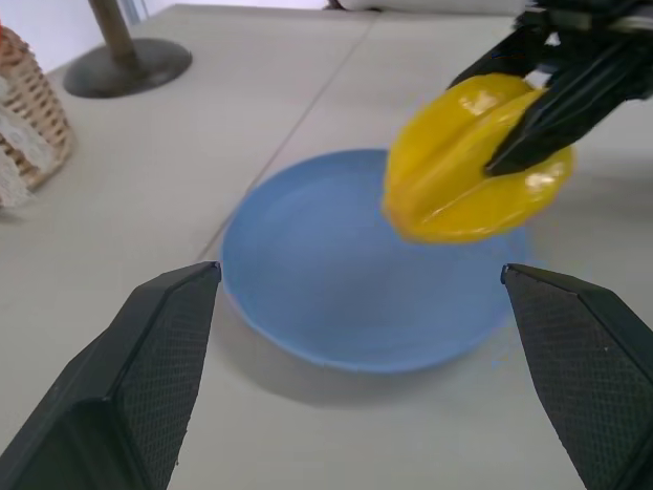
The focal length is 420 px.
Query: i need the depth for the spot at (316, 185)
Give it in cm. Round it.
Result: 34
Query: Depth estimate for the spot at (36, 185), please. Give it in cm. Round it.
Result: 37
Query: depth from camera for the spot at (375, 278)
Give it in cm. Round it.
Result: 27
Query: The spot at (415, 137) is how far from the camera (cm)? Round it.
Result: 20
